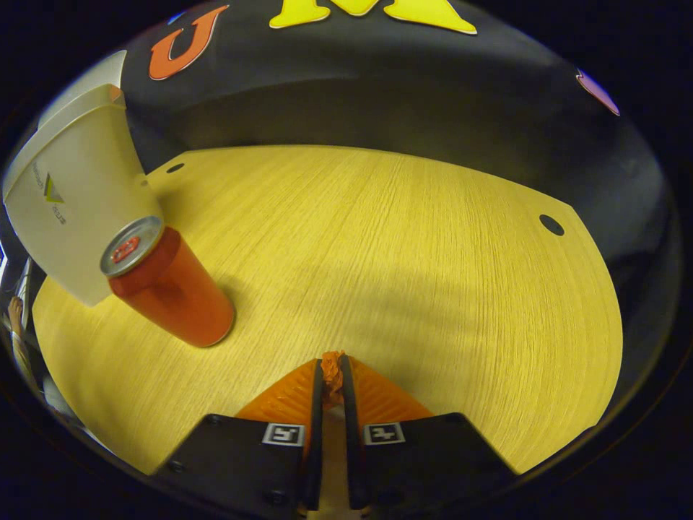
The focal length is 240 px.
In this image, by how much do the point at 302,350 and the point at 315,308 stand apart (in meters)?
0.043

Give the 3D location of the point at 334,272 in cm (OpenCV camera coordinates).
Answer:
(-1.1, 1.4, 22.0)

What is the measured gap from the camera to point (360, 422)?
72mm

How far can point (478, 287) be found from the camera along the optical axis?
8.16 inches

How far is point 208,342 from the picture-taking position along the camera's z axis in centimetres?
15.9

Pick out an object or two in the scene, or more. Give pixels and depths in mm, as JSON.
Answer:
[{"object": "desktop", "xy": [389, 253], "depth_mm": 238}, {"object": "orange pop can", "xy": [172, 289], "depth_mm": 113}]

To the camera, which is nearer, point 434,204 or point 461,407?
point 461,407

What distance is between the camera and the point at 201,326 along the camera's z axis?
0.473ft

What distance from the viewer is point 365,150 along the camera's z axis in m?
0.438

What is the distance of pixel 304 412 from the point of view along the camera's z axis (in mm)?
77

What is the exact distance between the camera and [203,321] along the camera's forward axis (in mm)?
145

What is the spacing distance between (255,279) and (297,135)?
0.410m

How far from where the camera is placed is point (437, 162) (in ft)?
1.340

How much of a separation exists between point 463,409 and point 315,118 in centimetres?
55.1

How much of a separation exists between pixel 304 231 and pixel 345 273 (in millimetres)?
80

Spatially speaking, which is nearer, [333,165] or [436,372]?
[436,372]

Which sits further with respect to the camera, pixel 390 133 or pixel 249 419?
pixel 390 133

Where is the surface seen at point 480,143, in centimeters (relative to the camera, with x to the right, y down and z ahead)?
(25.8, -25.2, 33.1)
